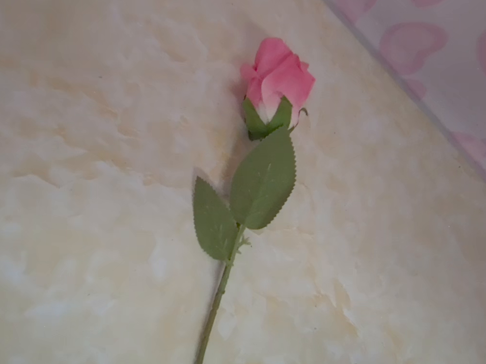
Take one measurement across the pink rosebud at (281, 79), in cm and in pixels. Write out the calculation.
True size ≈ 4.7 cm
Edges: (255, 108), (299, 60)
Apparent size = √((299 - 255)² + (108 - 60)²) = 65 px
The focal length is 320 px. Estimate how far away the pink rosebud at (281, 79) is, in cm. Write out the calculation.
Depth = focal length · true size / apparent size = 320 · 4.7 / 65 = 23.1 cm
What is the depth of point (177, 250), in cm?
22.7
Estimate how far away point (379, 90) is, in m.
0.336
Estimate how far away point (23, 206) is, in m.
0.194
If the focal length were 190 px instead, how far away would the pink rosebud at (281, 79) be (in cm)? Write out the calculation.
Depth = focal length · true size / apparent size = 190 · 4.7 / 65 = 13.7 cm
